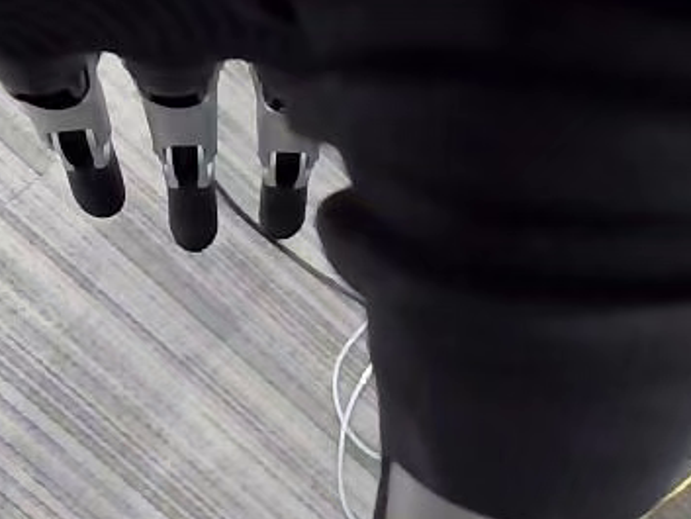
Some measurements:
**Quick one: depth of the spot at (498, 424)? [mm] A rough figure will do. Write numbers in words.**
Sixty-seven millimetres.

**which is nearer, the spot at (26, 435) or the spot at (641, 143)**
The spot at (641, 143).

**In this picture, how far from the camera is the spot at (249, 237)? [mm] A rough figure will do. Write numbers in words.**
Six hundred fifty-five millimetres.

**Depth reading at the spot at (155, 284)? [mm] A rough figure will do. Write numbers in words.**
Five hundred ninety-seven millimetres.

**what is distance of the spot at (126, 357) to the camera
[mm] A rough figure will do. Write numbers in words.**
Five hundred sixty-six millimetres.

**How far apart, point to point, are the spot at (26, 435) and the spot at (498, 424)? [mm] A rough figure will do. Write numbers in words.**
Five hundred sixty-one millimetres.

**Tell me the distance between the spot at (249, 237) and the spot at (126, 357). [mm] A rough figure will do. Write numbers in words.**
One hundred eighty-eight millimetres.

**Work out how far the spot at (204, 73) is from the camera's viewpoint. [mm] A rough figure will do. Write numbers in words.**
Ninety-four millimetres.

